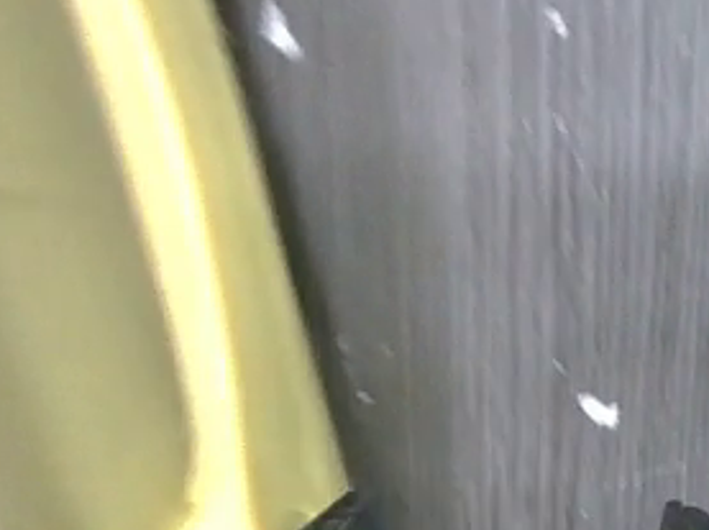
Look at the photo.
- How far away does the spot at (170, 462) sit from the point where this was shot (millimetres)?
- 161 mm.
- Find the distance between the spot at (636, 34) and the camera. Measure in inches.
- 7.6 in.
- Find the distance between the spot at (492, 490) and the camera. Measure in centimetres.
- 22.6 cm.
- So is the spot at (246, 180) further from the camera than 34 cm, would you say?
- No.
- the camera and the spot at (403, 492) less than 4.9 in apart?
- No.
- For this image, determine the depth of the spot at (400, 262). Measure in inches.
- 8.9 in.
